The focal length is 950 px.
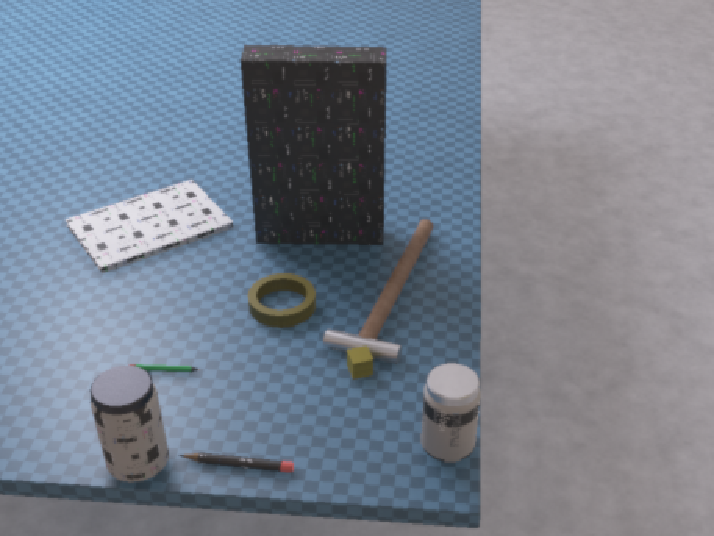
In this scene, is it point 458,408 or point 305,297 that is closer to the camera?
point 458,408

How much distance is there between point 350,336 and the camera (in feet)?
4.428

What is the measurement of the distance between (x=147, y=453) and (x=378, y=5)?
1.541 m

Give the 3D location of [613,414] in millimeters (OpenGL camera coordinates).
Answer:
(627, -359, -2286)

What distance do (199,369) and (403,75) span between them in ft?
3.223

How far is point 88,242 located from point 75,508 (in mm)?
787

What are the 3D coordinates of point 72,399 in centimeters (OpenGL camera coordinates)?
(-38.3, -17.7, -129.0)

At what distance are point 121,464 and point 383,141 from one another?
0.619 meters

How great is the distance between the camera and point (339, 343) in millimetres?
1348

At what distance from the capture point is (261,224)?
1.551 meters

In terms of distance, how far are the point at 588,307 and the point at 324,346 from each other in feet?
4.702

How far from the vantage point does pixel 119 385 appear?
44.14 inches

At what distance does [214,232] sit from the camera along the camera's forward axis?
159.4cm

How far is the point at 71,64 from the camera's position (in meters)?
2.105

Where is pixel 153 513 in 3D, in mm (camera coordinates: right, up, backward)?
(-442, -534, -2062)

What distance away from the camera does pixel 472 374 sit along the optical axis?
115.8 centimetres

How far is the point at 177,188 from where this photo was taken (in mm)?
1687

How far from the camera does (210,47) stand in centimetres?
217.9

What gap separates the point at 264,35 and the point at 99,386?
51.52 inches
